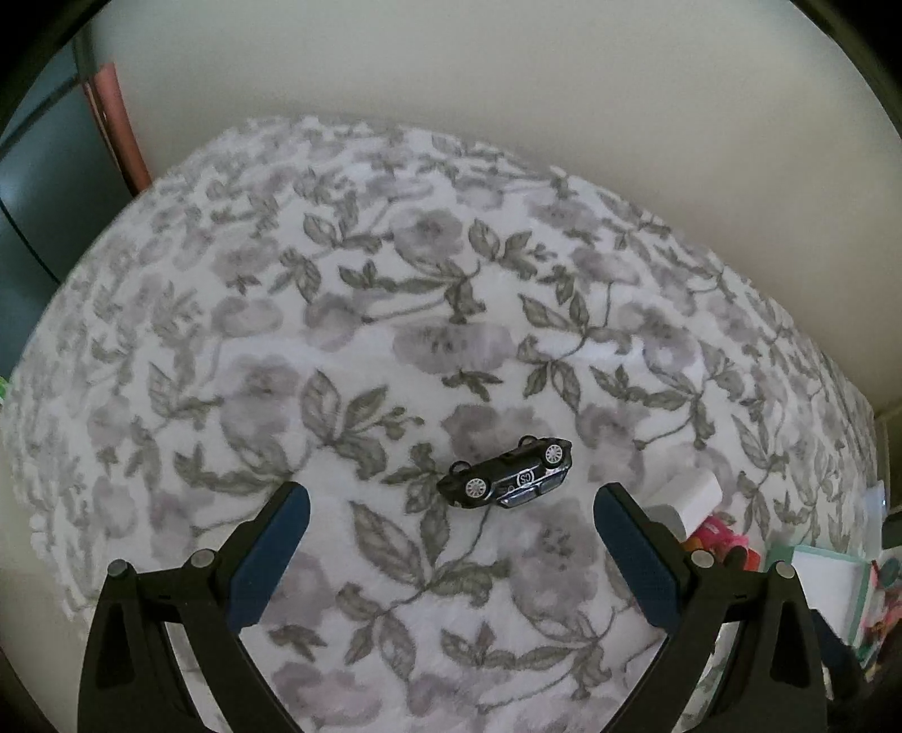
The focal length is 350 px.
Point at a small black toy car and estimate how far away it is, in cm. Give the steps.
Pixel: (508, 474)
Opposite edges: (444, 499), (571, 452)
Span in the image = √((571 - 444)² + (499 - 452)²) = 135 px
Real span ≈ 7.0 cm
Distance = focal length × real span / span in the image = 350 × 7.0 / 135 = 18.1 cm
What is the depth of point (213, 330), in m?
0.224
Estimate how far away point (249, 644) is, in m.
0.140
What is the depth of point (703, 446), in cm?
20.8
